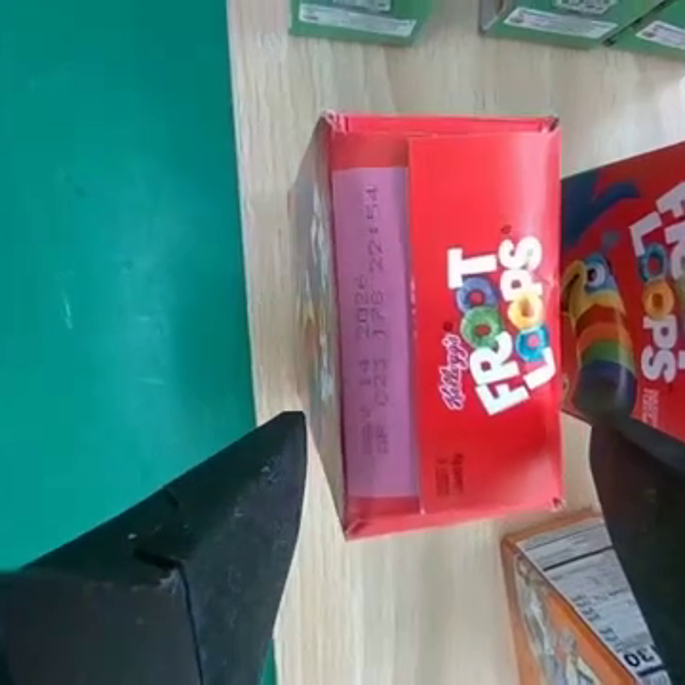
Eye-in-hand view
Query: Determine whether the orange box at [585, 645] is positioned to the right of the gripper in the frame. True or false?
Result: True
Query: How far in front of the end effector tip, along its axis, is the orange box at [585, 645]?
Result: The orange box at [585, 645]: 4.2 centimetres.
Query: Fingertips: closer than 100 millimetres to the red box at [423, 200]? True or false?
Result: True
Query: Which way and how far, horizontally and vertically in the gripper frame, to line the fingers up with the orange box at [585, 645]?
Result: Move the gripper 4.1 centimetres to the right and 9.0 centimetres down.
